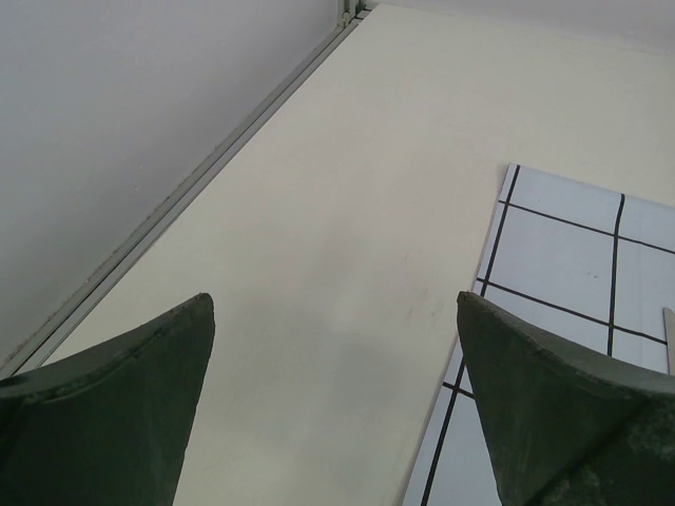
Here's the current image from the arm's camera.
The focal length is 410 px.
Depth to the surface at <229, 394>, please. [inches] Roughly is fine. 10 inches, roughly.
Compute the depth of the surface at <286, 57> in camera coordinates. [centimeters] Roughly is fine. Maybe 49 centimeters.
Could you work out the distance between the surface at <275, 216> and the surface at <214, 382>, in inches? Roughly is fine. About 5 inches, straight-line.
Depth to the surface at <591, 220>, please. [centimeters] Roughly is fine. I'd say 33 centimeters.
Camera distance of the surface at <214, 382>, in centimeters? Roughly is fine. It's roughly 25 centimeters from the lens.
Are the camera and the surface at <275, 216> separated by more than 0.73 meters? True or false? false
